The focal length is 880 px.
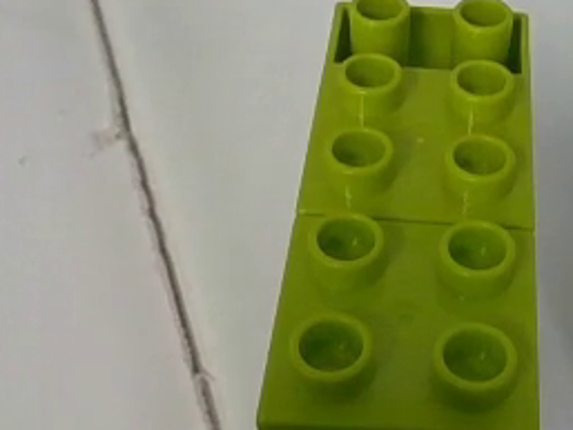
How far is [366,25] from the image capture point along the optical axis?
13.7 centimetres

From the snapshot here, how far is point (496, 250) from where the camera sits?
10.4 cm

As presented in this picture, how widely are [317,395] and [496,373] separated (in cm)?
2.0

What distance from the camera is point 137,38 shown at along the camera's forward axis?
0.36 meters

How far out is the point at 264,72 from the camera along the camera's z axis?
31.9 cm

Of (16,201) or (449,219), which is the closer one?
(449,219)

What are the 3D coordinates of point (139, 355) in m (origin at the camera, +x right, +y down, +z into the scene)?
(-0.055, 0.054, 0.340)

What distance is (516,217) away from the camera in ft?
0.36

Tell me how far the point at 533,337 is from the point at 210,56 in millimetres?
255

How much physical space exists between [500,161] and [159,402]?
243mm

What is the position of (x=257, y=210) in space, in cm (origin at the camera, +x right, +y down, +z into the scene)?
(-0.9, -0.1, 31.5)

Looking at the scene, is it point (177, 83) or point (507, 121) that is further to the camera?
point (177, 83)

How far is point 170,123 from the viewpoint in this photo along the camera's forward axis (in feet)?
1.13

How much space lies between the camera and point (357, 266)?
10.3 cm

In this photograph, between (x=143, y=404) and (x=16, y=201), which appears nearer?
(x=143, y=404)

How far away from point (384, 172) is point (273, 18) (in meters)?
0.21

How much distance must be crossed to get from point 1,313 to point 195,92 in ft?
0.44

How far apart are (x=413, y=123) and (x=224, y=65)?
0.21 m

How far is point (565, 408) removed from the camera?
0.776 ft

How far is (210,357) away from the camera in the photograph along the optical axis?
0.32m

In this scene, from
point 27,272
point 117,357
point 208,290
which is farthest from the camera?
point 27,272

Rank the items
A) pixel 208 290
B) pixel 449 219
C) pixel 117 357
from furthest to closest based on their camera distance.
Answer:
pixel 117 357 > pixel 208 290 > pixel 449 219

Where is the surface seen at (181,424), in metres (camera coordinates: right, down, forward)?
(-0.038, 0.077, 0.323)
